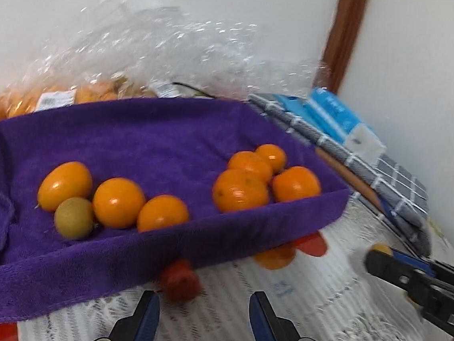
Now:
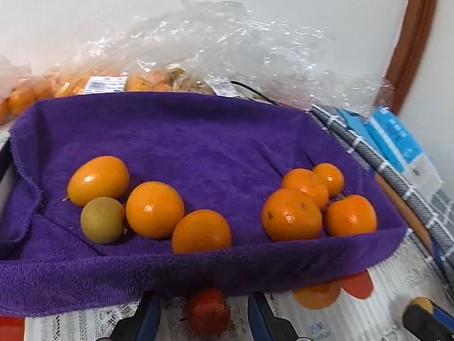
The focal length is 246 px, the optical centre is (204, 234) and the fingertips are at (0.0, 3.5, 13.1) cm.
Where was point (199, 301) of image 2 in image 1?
[171, 272]
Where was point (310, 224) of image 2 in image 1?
[257, 195]
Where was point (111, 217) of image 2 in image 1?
[81, 213]
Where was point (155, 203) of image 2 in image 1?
[119, 195]
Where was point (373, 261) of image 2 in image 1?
[323, 222]
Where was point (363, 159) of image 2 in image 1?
[302, 136]
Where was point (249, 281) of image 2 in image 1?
[211, 251]
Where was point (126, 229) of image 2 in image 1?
[96, 223]
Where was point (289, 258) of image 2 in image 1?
[242, 226]
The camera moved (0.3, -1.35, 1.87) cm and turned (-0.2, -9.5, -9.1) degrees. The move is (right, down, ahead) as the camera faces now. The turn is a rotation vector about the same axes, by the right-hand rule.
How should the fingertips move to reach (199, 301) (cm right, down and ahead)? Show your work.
In image 1: (171, 272)
Lens distortion: small
Without the rotation = (171, 272) rotated by (0.2, 9.5, 9.1) degrees = (206, 268)
Parallax in y = 268 - 301 = -33 px
Pixels from centre = 268 - 234 = 34 px
Depth = (focal length · move down - pixels from centre · move ahead) / parallax = (246 · (-1.35) - 34 · 1.87) / (-33) = (-332.1 - 63.58) / (-33) = -395.68 / (-33) = 12.0 cm
Right of the camera = (x - centre x) · depth / focal length = (199 - 204) · 12.0 / 246 = -0.2 cm
Down from the camera = (y - centre y) · depth / focal length = (301 - 234) · 12.0 / 246 = 3.3 cm
From the fingertips = (right, down, depth) - fingertips = (-0.2, 3.3, 12.0) - (0.0, 3.5, 13.1) = (-0.2, -0.2, -1.1) cm
Between the fingers? yes
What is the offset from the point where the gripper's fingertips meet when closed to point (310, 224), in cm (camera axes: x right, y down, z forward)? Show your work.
In image 1: (257, 195)
Lens distortion: small
Without the rotation = (257, 195) rotated by (0.2, 9.5, 9.1) degrees = (308, 205)
Parallax in y = 205 - 224 = -19 px
Pixels from centre = 205 - 234 = -29 px
Depth = (focal length · move down - pixels from centre · move ahead) / parallax = (246 · (-1.35) - (-29) · 1.87) / (-19) = (-332.1 - (-54.23)) / (-19) = -277.87 / (-19) = 14.6 cm
Right of the camera ≈ 6.8 cm
Down from the camera ≈ -0.6 cm
From the fingertips = (right, down, depth) - fingertips = (6.8, -0.6, 14.6) - (0.0, 3.5, 13.1) = (6.8, -4.1, 1.5) cm
Between the fingers? no
